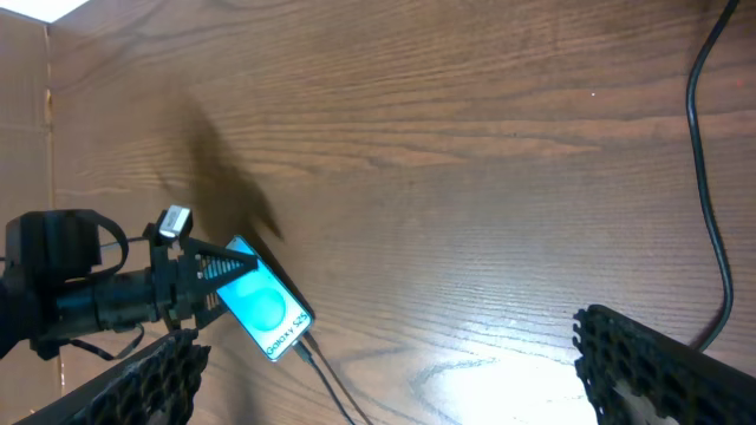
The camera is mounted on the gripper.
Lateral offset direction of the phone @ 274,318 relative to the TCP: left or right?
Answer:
left
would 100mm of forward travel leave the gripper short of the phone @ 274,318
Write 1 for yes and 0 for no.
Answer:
1
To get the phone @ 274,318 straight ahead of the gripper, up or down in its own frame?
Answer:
down
